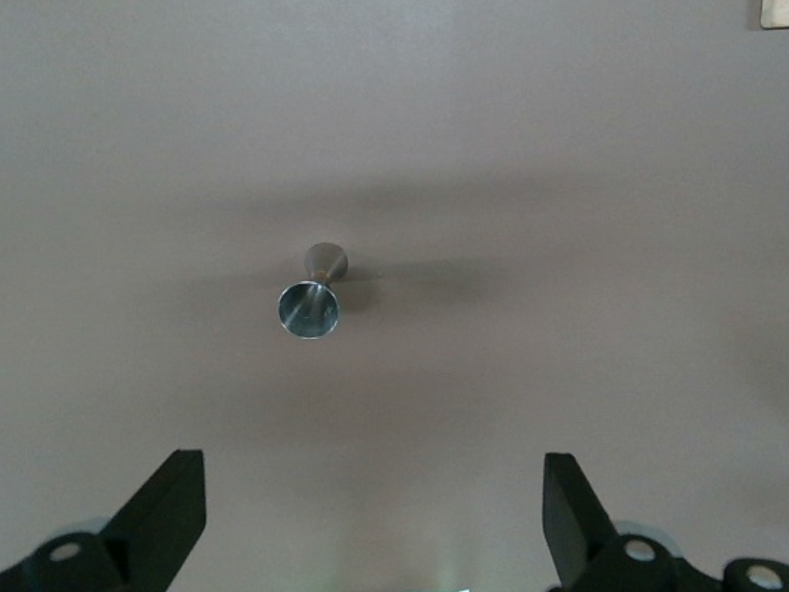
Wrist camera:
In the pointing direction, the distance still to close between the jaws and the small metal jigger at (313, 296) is 29 cm.
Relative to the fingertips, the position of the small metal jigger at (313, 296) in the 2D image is higher.
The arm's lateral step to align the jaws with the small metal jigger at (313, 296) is 7 cm left.
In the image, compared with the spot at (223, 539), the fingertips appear higher.
